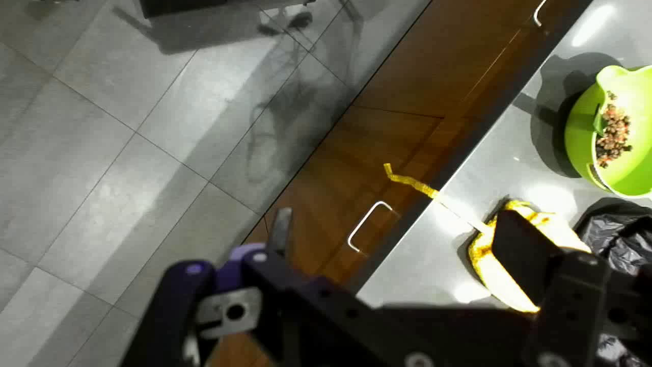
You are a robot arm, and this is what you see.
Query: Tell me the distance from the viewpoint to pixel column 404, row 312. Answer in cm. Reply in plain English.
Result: The range from the camera to pixel column 404, row 312 is 9.4 cm.
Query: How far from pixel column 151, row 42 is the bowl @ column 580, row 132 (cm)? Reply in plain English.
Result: Measured in 3D, the distance from the bowl @ column 580, row 132 to pixel column 151, row 42 is 129.1 cm.
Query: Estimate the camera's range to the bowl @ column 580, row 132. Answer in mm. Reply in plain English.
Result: The camera sees the bowl @ column 580, row 132 at a depth of 526 mm.
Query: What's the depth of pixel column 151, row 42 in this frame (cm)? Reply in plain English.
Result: Pixel column 151, row 42 appears at a camera distance of 128.6 cm.
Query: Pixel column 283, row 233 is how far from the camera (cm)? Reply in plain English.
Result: Pixel column 283, row 233 sits 13.3 cm from the camera.
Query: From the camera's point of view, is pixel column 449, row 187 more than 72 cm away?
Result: no
